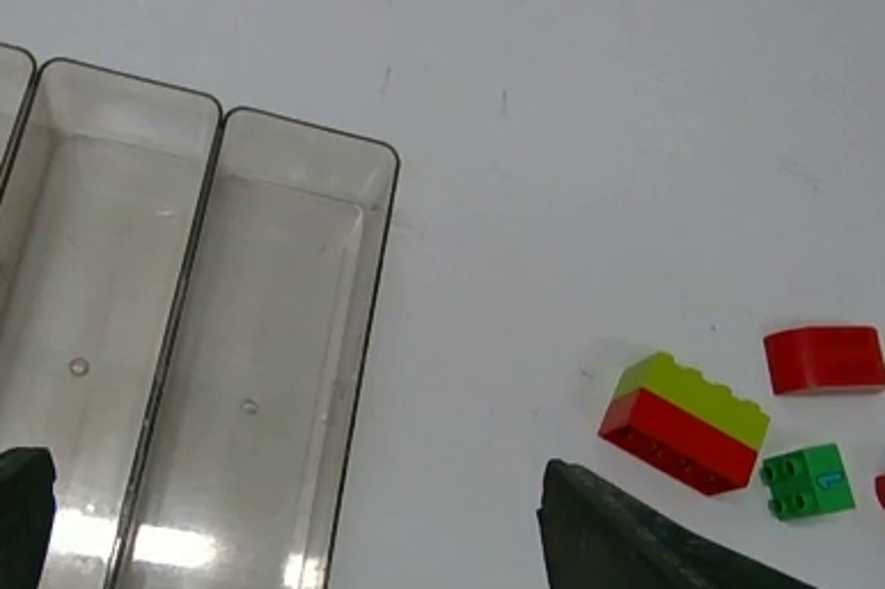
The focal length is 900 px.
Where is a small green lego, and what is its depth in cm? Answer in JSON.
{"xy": [810, 482], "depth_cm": 41.7}
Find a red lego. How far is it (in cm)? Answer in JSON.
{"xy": [819, 356], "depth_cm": 44.8}
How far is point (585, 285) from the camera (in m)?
0.456
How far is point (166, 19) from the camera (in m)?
0.455
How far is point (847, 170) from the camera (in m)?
0.503
